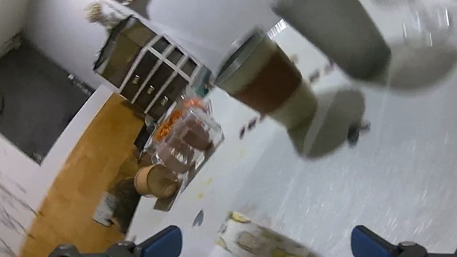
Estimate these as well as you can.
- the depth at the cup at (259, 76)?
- 0.255 metres.
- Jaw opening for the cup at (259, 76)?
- 0.065 metres.
